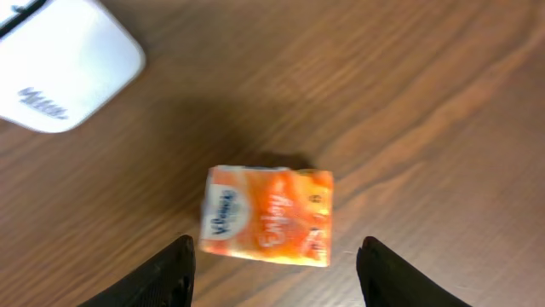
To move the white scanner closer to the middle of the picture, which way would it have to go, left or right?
Right
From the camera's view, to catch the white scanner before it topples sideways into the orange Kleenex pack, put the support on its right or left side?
Right
